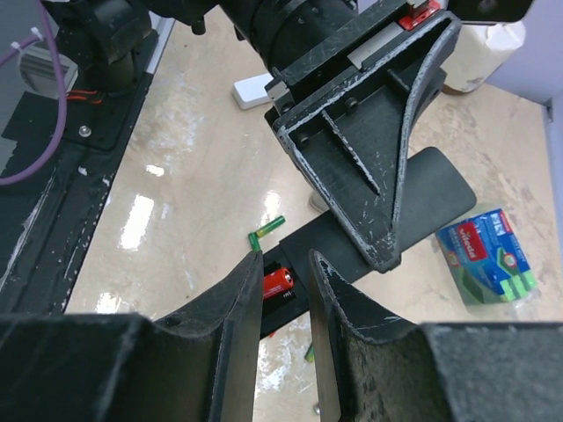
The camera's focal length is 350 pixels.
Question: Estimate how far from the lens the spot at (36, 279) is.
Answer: 360 mm

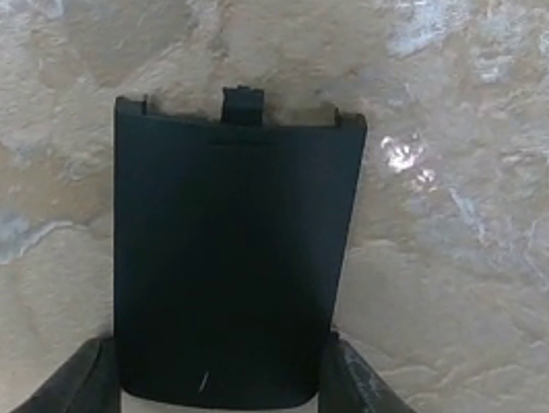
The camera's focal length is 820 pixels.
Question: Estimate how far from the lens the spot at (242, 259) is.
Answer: 135 mm

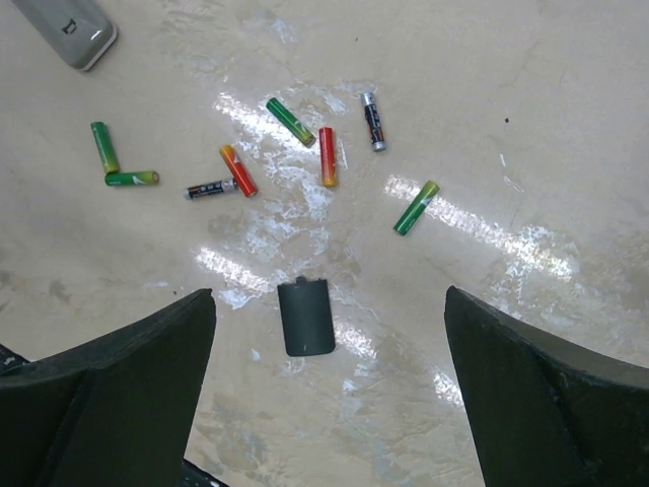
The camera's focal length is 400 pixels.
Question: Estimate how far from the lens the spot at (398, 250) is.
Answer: 295 mm

